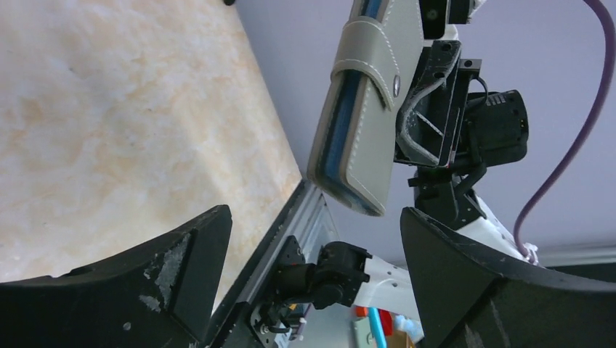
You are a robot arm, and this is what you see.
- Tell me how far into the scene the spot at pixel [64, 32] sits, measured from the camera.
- 11 in
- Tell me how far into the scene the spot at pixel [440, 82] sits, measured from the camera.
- 9 in
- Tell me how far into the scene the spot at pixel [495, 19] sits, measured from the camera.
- 21 in
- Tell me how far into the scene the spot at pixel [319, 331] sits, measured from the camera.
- 25 in
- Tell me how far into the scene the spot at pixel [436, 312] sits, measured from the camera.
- 4 in
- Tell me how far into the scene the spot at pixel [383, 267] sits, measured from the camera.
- 18 in
